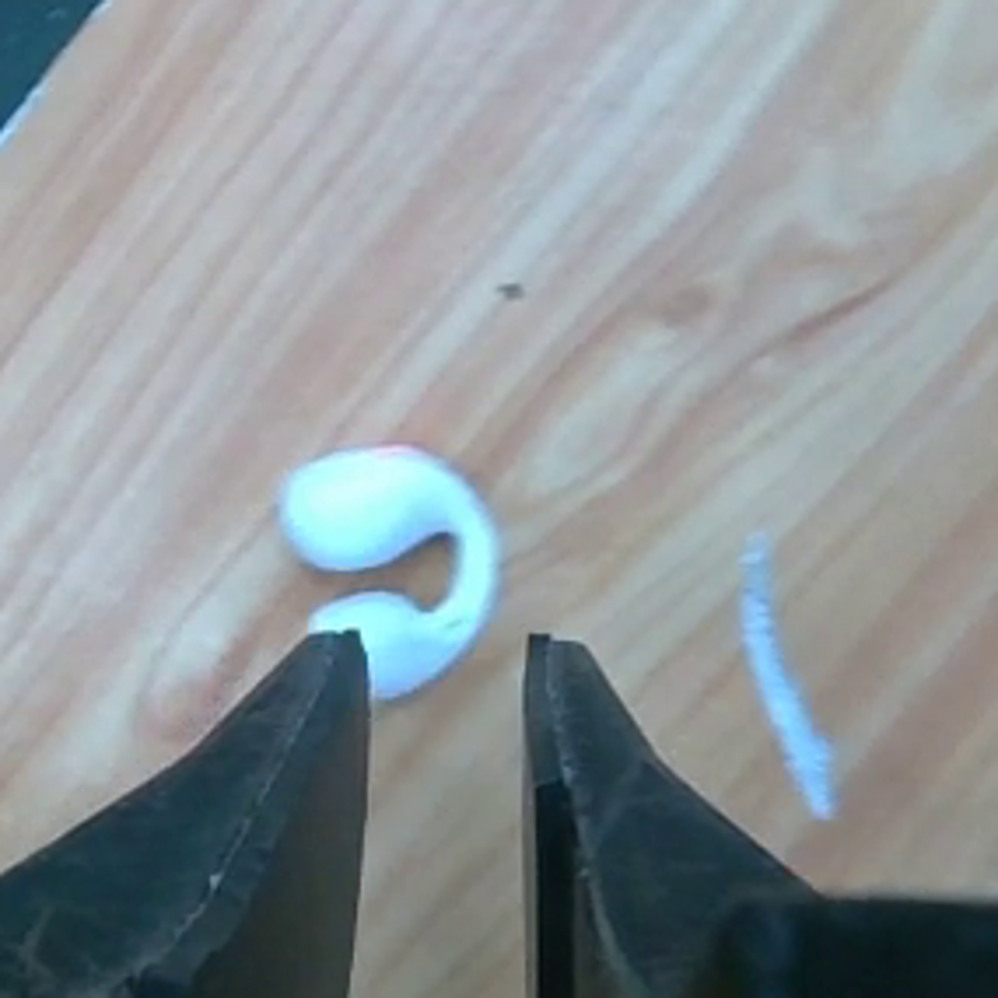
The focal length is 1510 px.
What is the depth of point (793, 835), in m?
0.178
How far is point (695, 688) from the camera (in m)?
0.177
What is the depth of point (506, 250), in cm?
17.4
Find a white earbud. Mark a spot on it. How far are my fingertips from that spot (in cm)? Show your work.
Where the fingertips would meet: at (429, 685), depth: about 14.9 cm
White earbud: at (376, 495), depth: about 17.4 cm
Ahead = object depth - fingertip depth = 17.4 - 14.9 = 2.5 cm
Right of the fingertips: about -0.7 cm
Down from the fingertips: about -1.9 cm
Straight-line distance = sqrt(ahead^2 + right^2 + down^2) = sqrt(2.5^2 + (-0.7)^2 + (-1.9)^2) = 3.2 cm
